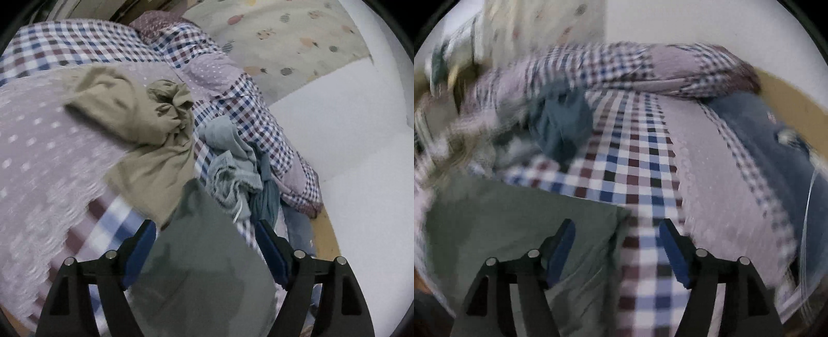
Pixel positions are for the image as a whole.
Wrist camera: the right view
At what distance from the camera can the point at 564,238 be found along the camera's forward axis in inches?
3.46

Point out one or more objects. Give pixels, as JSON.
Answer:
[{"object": "dark blue blanket", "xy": [776, 156]}]

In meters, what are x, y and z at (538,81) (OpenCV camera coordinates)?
(-0.402, -0.502, 0.622)

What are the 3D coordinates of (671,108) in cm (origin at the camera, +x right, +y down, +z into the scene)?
(22.5, -30.0, 59.6)

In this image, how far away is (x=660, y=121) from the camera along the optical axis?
0.492 m

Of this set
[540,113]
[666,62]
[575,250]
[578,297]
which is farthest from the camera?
[666,62]

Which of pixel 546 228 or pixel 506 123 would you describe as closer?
pixel 546 228

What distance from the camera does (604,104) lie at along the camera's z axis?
0.555 metres

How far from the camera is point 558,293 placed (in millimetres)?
149

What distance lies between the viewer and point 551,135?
12.19 inches

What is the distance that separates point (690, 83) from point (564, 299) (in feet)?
2.905

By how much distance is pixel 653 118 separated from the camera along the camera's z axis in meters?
0.504

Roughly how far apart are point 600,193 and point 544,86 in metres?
0.383

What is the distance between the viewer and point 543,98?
0.358 metres

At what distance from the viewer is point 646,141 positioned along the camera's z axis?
41.3 cm

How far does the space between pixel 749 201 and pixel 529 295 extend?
0.442 metres

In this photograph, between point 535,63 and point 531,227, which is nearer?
point 531,227

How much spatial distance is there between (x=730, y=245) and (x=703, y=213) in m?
0.086
